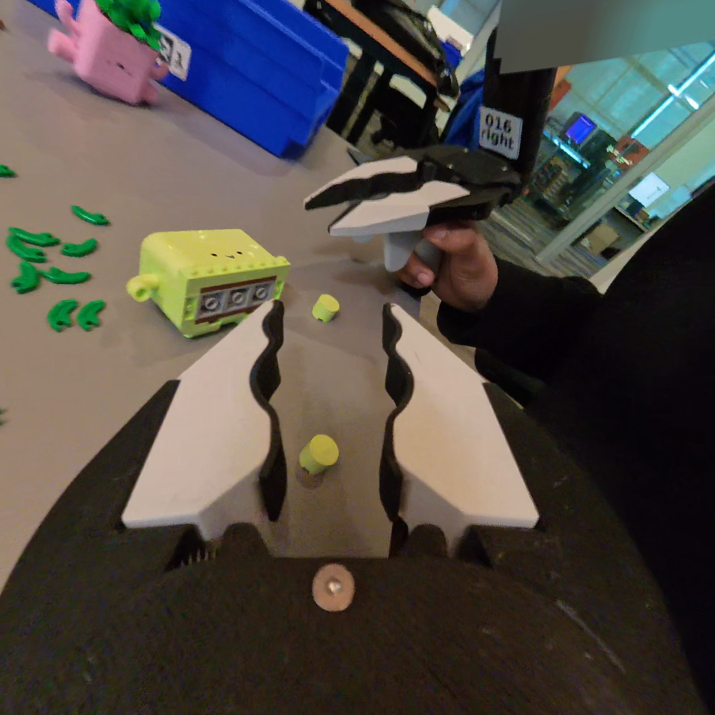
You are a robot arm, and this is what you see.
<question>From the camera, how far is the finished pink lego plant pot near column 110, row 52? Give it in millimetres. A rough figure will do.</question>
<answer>251 millimetres</answer>
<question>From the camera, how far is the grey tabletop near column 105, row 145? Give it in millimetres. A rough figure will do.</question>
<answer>241 millimetres</answer>
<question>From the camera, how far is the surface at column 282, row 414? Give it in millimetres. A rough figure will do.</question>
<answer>191 millimetres</answer>
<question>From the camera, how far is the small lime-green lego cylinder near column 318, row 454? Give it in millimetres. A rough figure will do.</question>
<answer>174 millimetres</answer>
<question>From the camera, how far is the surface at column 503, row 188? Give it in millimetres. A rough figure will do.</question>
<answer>258 millimetres</answer>
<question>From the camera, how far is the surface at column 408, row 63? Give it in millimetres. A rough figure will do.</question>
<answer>1285 millimetres</answer>
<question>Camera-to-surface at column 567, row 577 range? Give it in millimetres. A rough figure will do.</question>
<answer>59 millimetres</answer>
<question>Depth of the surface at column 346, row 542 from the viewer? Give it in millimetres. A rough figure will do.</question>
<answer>170 millimetres</answer>
